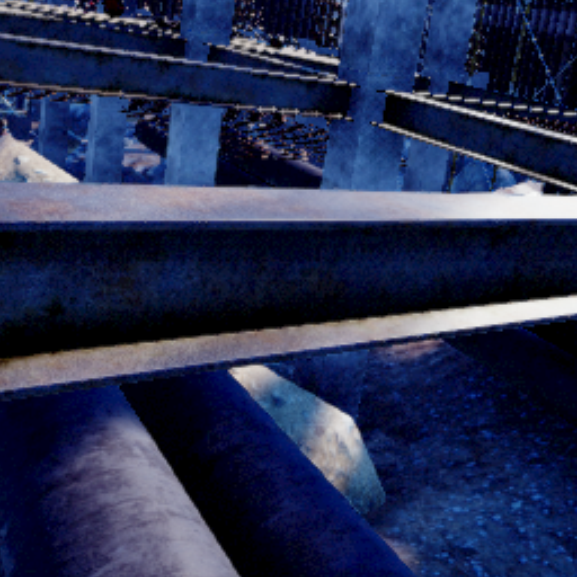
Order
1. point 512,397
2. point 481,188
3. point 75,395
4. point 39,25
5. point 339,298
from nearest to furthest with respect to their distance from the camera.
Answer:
point 339,298, point 75,395, point 512,397, point 39,25, point 481,188

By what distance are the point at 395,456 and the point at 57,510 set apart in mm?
6359

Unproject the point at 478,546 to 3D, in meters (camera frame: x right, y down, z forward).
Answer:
(1.87, 2.46, 7.00)

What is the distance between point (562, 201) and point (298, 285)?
1164 mm

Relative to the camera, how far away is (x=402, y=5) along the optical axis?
23.5 ft

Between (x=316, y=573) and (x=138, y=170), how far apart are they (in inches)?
752

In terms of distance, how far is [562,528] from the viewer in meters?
7.07

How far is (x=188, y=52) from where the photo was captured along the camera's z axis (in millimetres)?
11614

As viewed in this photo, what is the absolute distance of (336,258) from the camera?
2.08 metres

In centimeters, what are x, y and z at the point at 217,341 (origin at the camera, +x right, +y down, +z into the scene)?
(-16, 13, 196)

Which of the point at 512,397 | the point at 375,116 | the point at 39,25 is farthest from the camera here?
the point at 39,25

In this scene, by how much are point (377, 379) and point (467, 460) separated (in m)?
2.90

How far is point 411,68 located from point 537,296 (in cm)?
551

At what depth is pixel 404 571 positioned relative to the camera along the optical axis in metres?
4.01

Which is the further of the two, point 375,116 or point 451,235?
point 375,116

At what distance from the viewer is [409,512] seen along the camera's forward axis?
25.9ft

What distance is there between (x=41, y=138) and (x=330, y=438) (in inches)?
622

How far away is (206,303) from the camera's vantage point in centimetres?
195

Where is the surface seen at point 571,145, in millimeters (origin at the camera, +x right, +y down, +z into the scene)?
(2248, -1140, 5335)

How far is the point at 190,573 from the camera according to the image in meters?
3.44

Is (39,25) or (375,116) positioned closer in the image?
(375,116)

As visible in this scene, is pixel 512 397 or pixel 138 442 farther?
pixel 512 397

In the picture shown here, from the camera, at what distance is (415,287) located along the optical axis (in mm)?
2263
